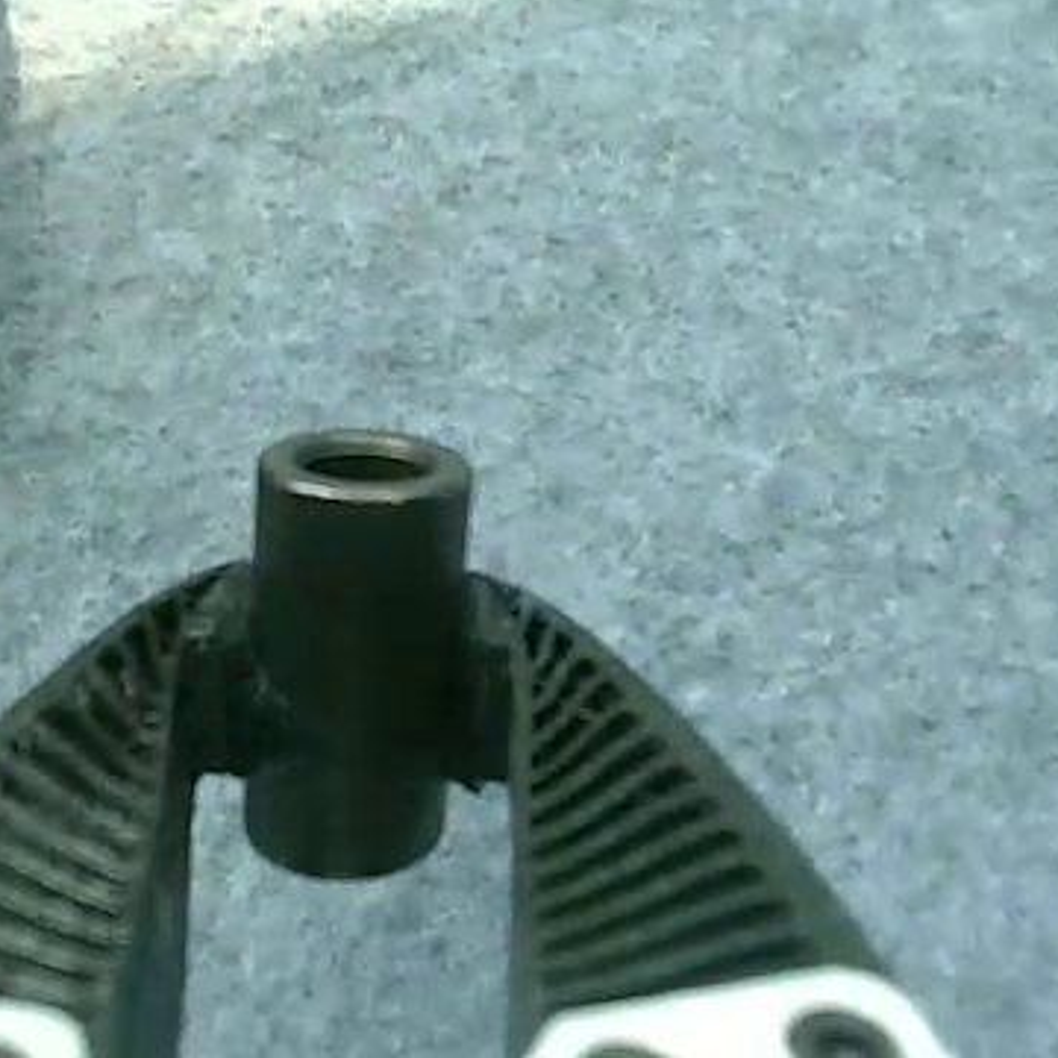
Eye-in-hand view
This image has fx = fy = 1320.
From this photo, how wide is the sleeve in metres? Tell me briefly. About 0.018 metres across.
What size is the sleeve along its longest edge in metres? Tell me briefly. close to 0.038 metres
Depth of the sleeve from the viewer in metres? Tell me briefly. 0.105 metres.
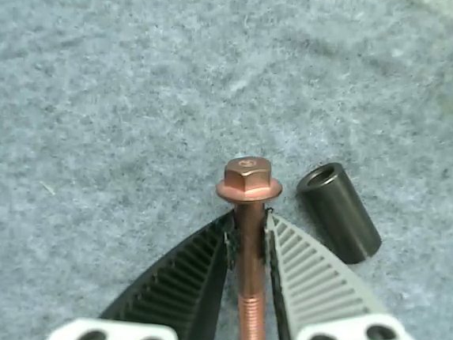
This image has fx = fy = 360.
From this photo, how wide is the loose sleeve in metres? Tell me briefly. About 0.018 metres across.
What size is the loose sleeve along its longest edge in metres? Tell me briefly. close to 0.037 metres
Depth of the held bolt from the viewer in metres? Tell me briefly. 0.112 metres.
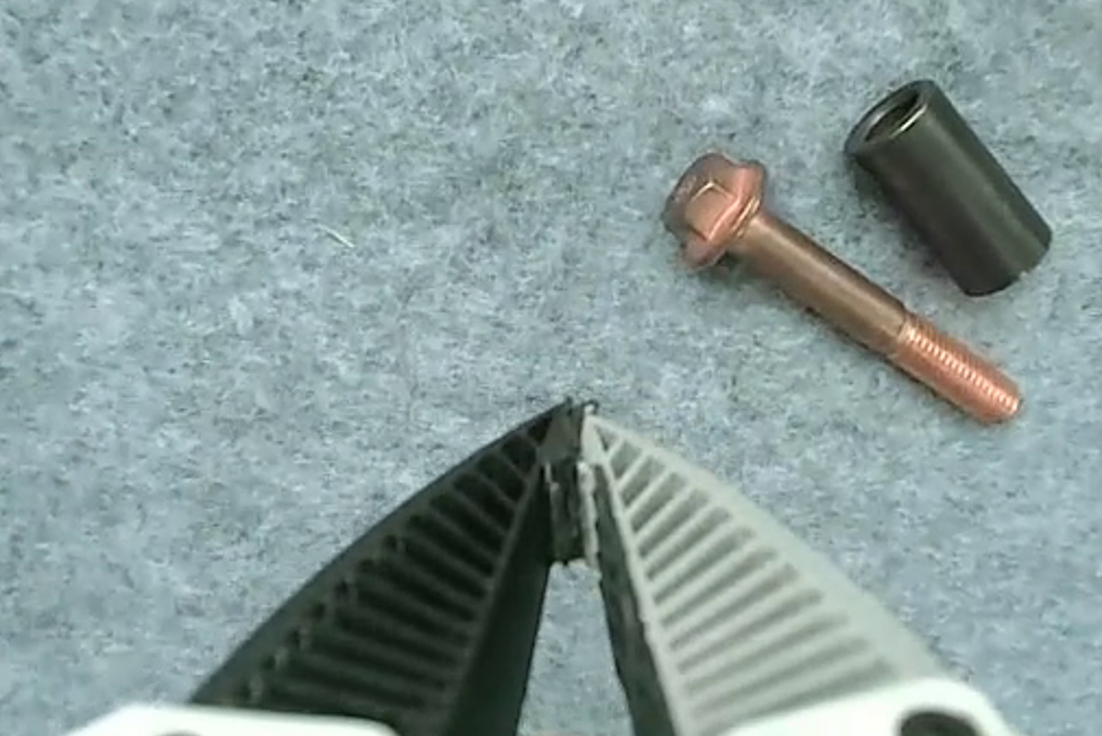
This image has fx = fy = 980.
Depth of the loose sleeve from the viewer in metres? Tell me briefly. 0.158 metres.
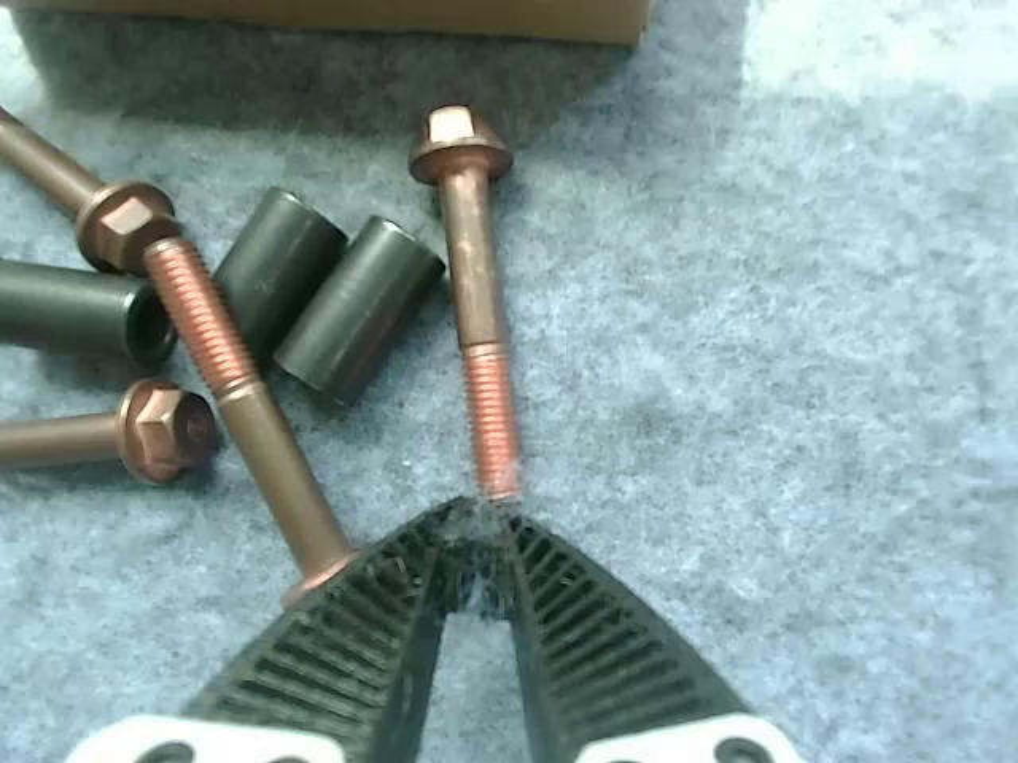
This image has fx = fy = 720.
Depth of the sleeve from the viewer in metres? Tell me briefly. 0.136 metres.
